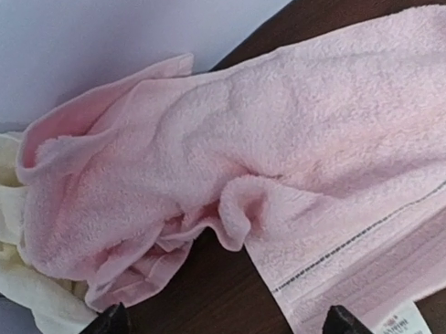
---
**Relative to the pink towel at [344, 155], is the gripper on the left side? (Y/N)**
Y.

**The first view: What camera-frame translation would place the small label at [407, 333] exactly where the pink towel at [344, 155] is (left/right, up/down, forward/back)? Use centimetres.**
3.7 cm to the left, 10.2 cm up, 2.8 cm forward.

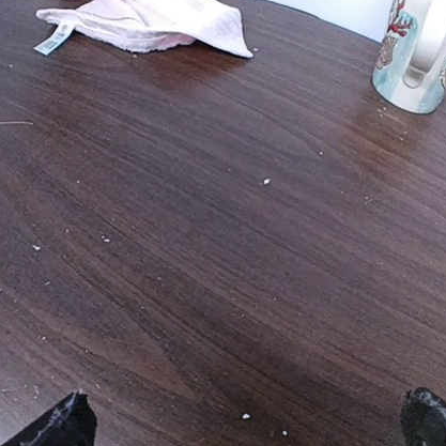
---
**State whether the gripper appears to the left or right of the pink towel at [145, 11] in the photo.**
Right.

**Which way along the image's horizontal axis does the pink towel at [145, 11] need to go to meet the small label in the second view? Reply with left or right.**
Left.

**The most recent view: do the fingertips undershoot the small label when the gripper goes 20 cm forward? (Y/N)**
Y.

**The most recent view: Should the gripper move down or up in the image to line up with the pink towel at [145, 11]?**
Up.

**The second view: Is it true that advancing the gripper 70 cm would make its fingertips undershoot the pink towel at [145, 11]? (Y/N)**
N.

